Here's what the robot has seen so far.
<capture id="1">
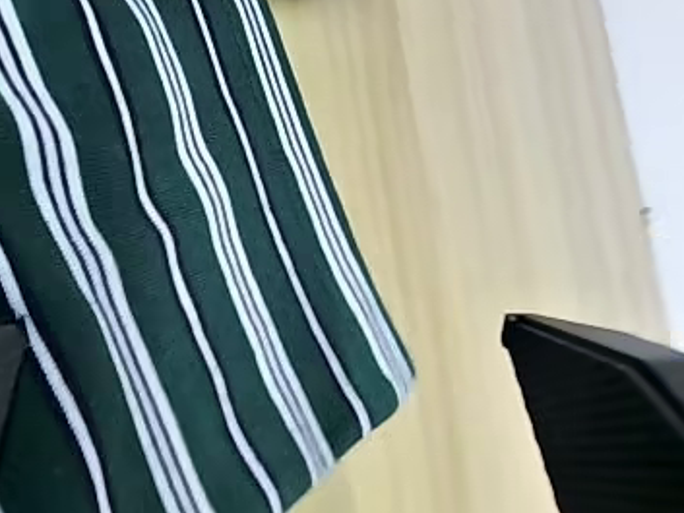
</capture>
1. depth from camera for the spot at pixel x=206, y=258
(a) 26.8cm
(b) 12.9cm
(b)
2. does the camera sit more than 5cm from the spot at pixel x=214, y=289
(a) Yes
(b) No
(a)
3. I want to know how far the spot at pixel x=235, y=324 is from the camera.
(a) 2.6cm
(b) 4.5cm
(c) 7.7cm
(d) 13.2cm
(d)
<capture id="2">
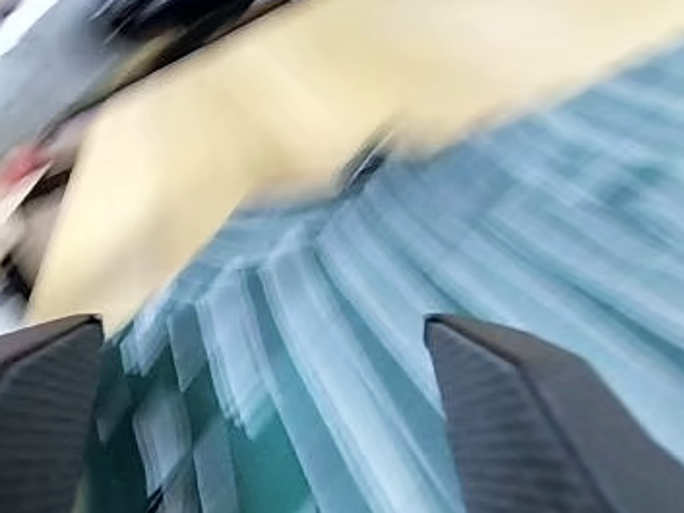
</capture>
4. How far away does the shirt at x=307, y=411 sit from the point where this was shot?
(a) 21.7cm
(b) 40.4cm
(a)
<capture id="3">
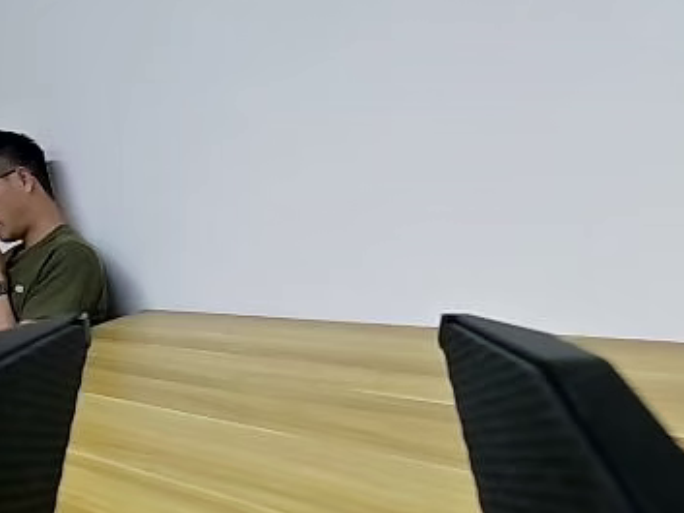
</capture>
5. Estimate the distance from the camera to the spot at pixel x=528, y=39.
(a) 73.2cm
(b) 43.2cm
(a)
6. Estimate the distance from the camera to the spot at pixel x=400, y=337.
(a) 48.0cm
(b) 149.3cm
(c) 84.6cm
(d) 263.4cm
(c)
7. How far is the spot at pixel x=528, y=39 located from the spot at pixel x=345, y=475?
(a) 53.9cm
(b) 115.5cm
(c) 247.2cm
(a)
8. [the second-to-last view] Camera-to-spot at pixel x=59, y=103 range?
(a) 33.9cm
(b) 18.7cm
(a)
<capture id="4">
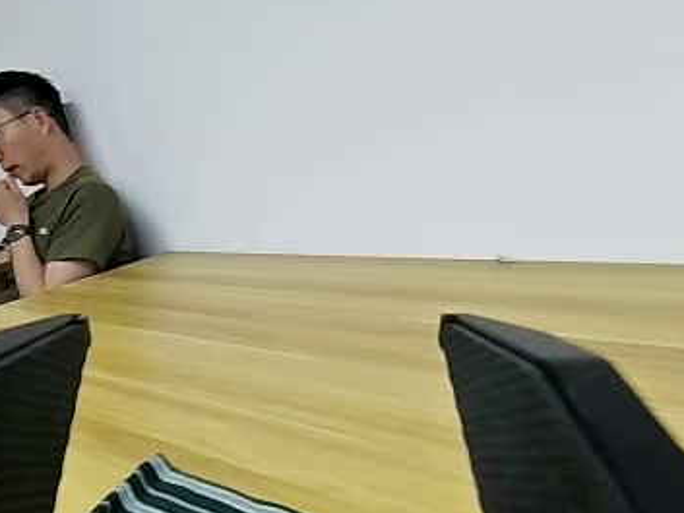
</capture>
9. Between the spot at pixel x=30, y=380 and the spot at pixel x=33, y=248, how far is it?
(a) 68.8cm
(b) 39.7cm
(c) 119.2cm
(c)
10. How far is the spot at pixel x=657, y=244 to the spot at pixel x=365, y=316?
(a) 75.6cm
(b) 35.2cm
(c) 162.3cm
(b)
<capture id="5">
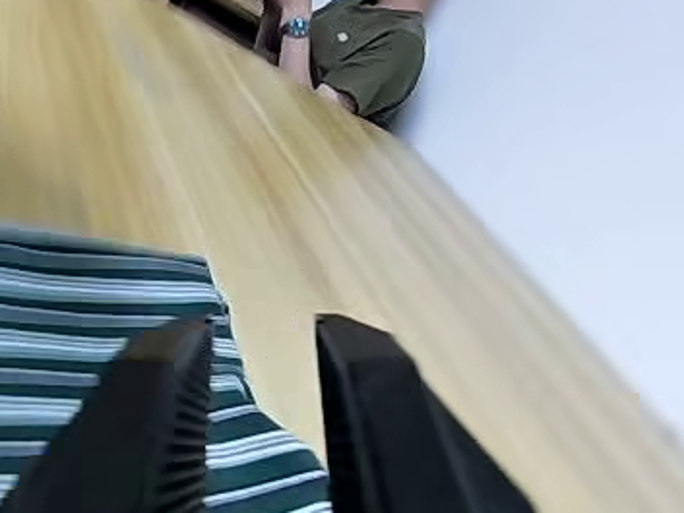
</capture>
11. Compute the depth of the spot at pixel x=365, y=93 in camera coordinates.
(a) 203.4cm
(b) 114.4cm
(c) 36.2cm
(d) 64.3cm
(b)
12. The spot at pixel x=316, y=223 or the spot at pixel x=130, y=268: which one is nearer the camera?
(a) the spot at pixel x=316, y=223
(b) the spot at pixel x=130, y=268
(b)
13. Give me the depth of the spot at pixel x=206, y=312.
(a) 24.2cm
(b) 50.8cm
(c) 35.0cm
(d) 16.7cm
(c)
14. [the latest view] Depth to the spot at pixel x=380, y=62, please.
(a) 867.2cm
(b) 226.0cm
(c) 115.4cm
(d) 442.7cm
(c)
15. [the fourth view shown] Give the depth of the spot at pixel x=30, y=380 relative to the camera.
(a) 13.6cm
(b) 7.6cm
(b)
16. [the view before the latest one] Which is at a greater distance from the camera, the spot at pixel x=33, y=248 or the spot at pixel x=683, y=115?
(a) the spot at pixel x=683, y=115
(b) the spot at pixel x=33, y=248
(b)
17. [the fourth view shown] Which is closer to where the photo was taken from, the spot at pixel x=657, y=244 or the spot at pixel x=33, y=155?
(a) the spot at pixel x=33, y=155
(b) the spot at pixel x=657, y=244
(b)
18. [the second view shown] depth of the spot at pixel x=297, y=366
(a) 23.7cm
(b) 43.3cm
(a)
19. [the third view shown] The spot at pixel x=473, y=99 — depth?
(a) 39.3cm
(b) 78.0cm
(b)
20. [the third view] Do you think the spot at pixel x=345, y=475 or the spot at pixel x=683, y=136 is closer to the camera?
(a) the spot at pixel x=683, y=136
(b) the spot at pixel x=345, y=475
(b)
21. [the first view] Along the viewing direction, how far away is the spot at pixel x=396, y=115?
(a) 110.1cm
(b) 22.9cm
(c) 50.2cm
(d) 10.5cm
(b)
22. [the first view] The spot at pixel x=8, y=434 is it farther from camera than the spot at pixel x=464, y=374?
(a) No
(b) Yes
(a)
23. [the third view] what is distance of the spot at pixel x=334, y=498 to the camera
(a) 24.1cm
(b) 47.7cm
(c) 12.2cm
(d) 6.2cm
(b)
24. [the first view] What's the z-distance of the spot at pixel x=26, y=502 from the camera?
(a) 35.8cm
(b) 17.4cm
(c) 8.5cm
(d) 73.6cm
(c)
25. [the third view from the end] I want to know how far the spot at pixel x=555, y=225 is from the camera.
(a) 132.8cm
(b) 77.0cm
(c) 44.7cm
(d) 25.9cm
(b)
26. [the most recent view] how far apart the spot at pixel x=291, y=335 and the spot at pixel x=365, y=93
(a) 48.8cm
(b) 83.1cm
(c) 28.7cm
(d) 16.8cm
(b)
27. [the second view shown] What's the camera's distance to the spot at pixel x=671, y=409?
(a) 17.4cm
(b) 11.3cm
(a)
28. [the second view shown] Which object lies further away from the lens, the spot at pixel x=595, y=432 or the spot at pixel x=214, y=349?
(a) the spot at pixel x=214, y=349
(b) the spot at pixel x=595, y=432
(a)
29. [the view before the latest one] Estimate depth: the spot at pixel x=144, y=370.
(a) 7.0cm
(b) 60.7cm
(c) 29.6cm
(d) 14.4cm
(b)
